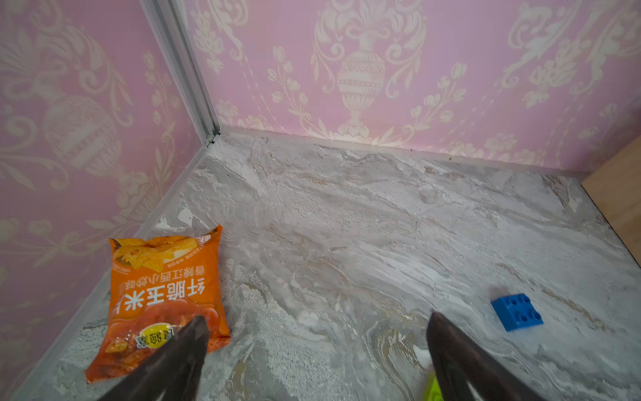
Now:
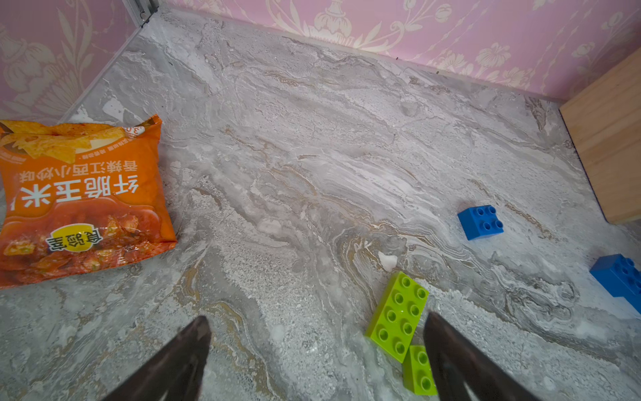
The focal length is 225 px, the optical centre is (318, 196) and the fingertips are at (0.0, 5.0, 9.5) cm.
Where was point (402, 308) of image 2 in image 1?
out of view
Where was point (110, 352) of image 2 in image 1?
out of view
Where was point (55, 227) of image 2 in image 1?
[143, 327]
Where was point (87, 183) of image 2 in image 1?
[169, 287]
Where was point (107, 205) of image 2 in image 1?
[181, 305]
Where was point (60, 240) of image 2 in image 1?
[145, 338]
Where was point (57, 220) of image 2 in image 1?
[146, 320]
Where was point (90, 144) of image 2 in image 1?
[174, 255]
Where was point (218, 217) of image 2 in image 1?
[263, 311]
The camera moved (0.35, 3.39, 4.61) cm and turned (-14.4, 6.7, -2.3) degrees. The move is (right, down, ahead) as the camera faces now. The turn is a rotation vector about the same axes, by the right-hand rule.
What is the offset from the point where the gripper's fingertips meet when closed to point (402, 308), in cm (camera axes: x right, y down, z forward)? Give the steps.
Match in image 1: out of view, so can't triangulate
Estimated depth: about 20.4 cm
Right of the camera: about 7.6 cm
Down from the camera: about 9.5 cm
Offset = (right, down, depth) - fingertips = (7.6, 9.5, 20.4) - (0.0, 5.0, 9.5) = (7.6, 4.5, 10.9) cm
Is that point where the fingertips would close? no
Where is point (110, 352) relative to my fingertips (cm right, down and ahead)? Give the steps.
Match in image 1: out of view, so can't triangulate
Estimated depth: about 17.8 cm
Right of the camera: about -16.5 cm
Down from the camera: about 11.6 cm
Offset = (right, down, depth) - fingertips = (-16.5, 11.6, 17.8) - (0.0, 5.0, 9.5) = (-16.5, 6.6, 8.3) cm
Is that point where the fingertips would close? no
